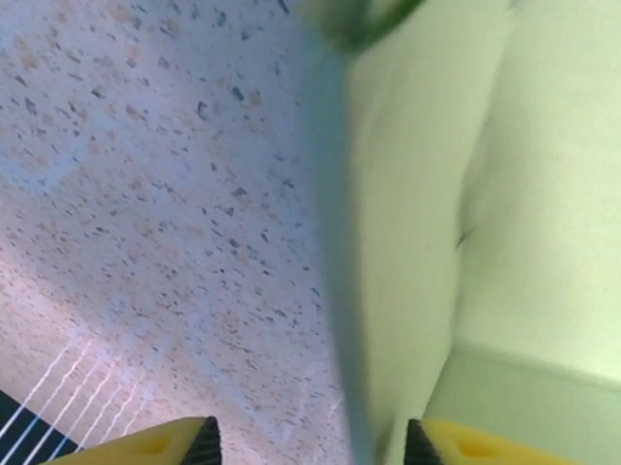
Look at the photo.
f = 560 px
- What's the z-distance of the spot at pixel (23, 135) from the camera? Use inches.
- 5.7 inches
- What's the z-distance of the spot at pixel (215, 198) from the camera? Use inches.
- 5.1 inches
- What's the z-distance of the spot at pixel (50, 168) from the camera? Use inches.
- 5.9 inches
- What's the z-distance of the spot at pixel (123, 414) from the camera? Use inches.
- 13.3 inches
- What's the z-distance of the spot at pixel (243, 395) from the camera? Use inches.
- 8.8 inches
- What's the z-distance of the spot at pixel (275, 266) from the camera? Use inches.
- 5.6 inches
